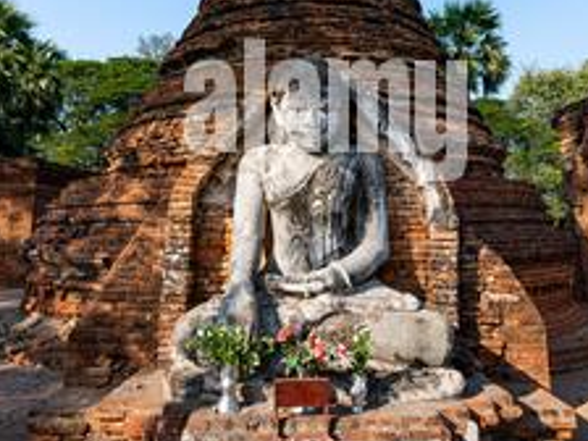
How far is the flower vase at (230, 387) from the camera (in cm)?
404.7
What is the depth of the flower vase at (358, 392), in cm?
418.8
